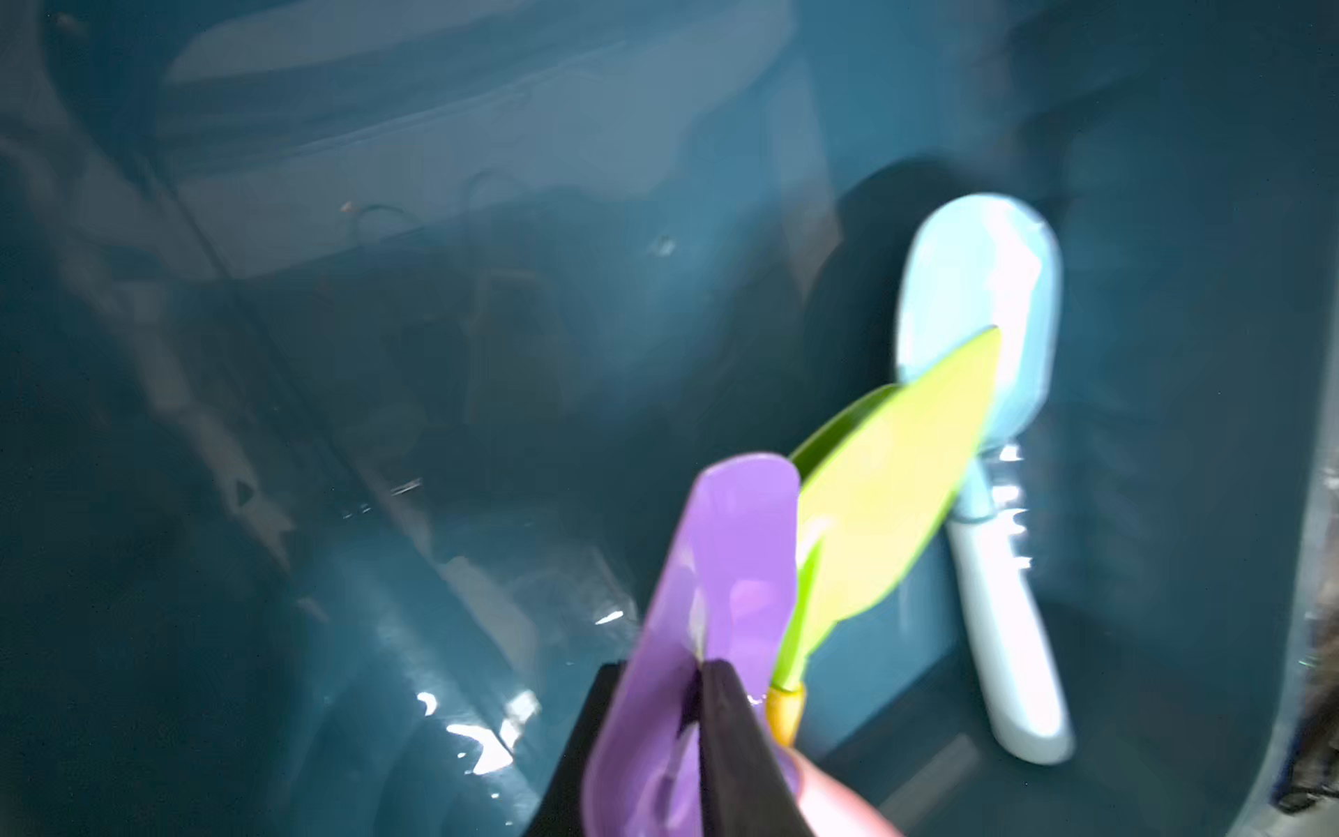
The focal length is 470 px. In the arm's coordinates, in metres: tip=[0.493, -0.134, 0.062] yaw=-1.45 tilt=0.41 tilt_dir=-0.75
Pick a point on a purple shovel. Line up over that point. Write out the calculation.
Purple shovel: pixel (722, 602)
Going straight down, the gripper lands at: (616, 572)
Gap right in the picture ≈ 0.010 m
Gap up in the picture ≈ 0.018 m (measured parallel to the ground, though from here the point appears below the landing spot)
Picture right, in the arm's axes = (cos(yaw), sin(yaw)) = (cos(-1.45), sin(-1.45)) = (0.121, -0.993)
Picture up, in the arm's axes = (-sin(yaw), cos(yaw)) = (0.993, 0.121)
Move = gap right × picture right + gap up × picture up = 0.010 × (0.121, -0.993) + 0.018 × (0.993, 0.121) = (0.019, -0.008) m
Goal = tip + move = (0.493, -0.134) + (0.019, -0.008) = (0.512, -0.142) m
Distance to move = √(0.019² + (-0.008)²) = 0.021 m
Lined up already (within 0.02 m)? 0.021 ≥ 0.02, so no
